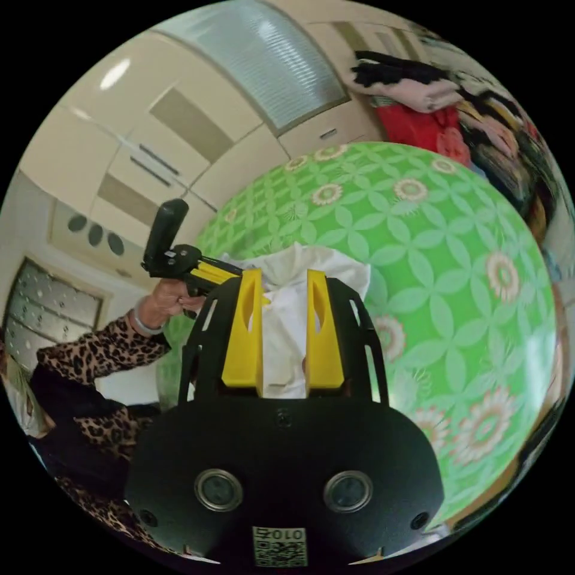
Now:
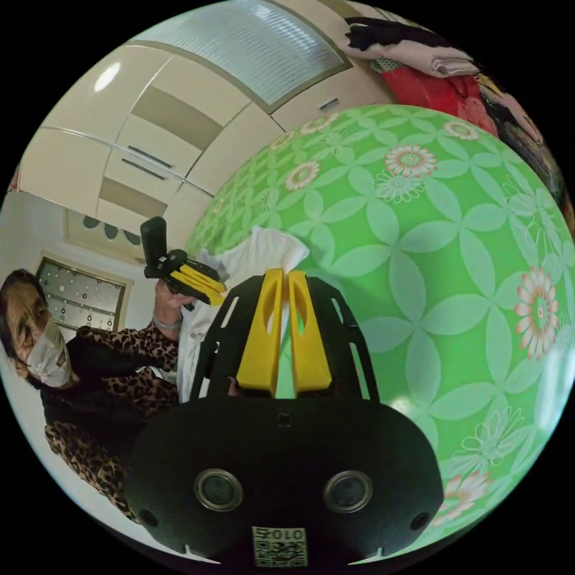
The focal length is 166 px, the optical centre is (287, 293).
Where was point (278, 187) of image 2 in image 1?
[305, 201]
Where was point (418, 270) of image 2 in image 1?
[426, 259]
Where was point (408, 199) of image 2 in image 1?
[413, 217]
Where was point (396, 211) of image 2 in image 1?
[407, 224]
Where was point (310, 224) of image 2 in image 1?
[344, 231]
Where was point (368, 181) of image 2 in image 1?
[384, 203]
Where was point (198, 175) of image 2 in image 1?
[203, 187]
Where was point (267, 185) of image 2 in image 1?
[291, 199]
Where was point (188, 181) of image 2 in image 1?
[192, 191]
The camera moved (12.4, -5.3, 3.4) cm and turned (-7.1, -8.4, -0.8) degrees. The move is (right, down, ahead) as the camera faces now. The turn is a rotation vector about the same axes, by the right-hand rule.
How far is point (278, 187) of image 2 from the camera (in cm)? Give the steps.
Match in image 1: (305, 201)
Lens distortion: too large to triangulate
Depth ≈ 32.0 cm
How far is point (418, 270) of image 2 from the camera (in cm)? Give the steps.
Match in image 1: (426, 259)
Lens distortion: too large to triangulate
Depth ≈ 13.7 cm
